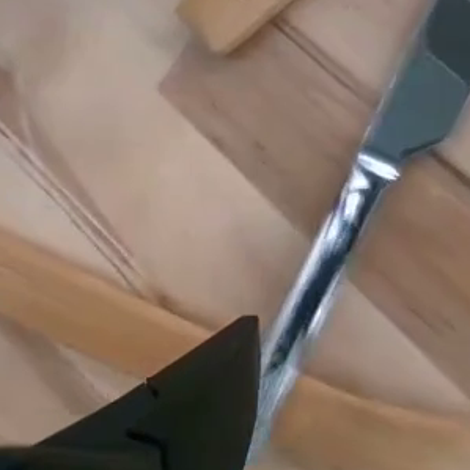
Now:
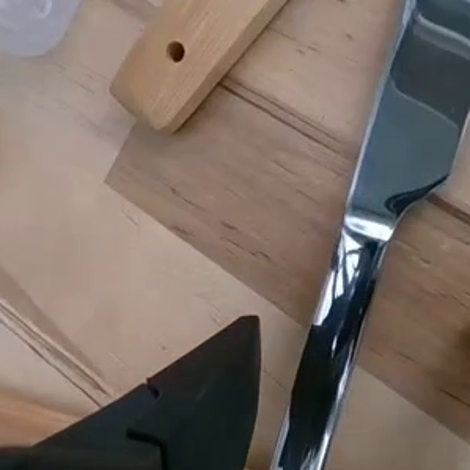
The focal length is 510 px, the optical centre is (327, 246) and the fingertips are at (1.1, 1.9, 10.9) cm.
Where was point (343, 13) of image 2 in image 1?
out of view
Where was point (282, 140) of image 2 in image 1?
[316, 80]
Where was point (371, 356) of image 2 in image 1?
[358, 271]
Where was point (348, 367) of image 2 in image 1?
[337, 275]
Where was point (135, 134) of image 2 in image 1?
[191, 51]
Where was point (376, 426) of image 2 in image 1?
[351, 327]
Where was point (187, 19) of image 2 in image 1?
out of view
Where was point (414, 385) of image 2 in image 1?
[386, 299]
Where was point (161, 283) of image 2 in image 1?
[192, 183]
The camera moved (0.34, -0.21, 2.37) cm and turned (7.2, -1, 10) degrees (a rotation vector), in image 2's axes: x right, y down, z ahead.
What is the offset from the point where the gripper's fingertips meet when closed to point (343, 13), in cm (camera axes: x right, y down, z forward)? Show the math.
Same point in image 1: out of view, so can't triangulate
Depth by eye ≈ 10.6 cm
Right of the camera = (x - centre x) * depth / focal length = (343 - 327) * 10.6 / 510 = 0.3 cm
Down from the camera = (y - centre y) * depth / focal length = (13 - 246) * 10.6 / 510 = -4.8 cm
From the fingertips = (right, down, depth) - fingertips = (0.3, -4.8, 10.6) - (1.1, 1.9, 10.9) = (-0.8, -6.7, -0.3) cm
Is that point where the fingertips would close? no
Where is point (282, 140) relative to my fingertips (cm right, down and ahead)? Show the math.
Same point in image 1: (316, 80)
Lens distortion: small
With the camera's turn undone = (316, 80) rotated by (-7.2, 1, -10) degrees = (303, 152)
Disparity in x = 303 - 282 = 21 px
Pixels from centre = 303 - 327 = -24 px
Depth = (focal length * move right - pixels from centre * move ahead) / disparity = (510 * 0.34 - (-24) * 2.37) / 21 = (173.4 - (-56.88)) / 21 = 230.28 / 21 = 11.0 cm
Right of the camera = (x - centre x) * depth / focal length = (282 - 327) * 11.0 / 510 = -1.0 cm
Down from the camera = (y - centre y) * depth / focal length = (140 - 246) * 11.0 / 510 = -2.3 cm
From the fingertips = (right, down, depth) - fingertips = (-1.0, -2.3, 11.0) - (1.1, 1.9, 10.9) = (-2.1, -4.2, 0.1) cm
Is that point where the fingertips would close? no
